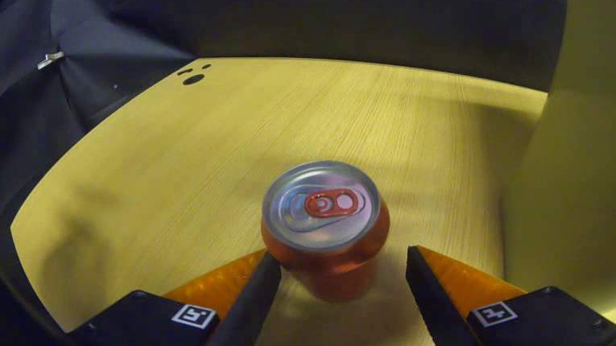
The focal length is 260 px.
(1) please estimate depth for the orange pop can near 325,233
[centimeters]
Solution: approximately 10.6 cm
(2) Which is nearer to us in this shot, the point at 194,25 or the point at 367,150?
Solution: the point at 367,150
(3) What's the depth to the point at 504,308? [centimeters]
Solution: approximately 5.9 cm
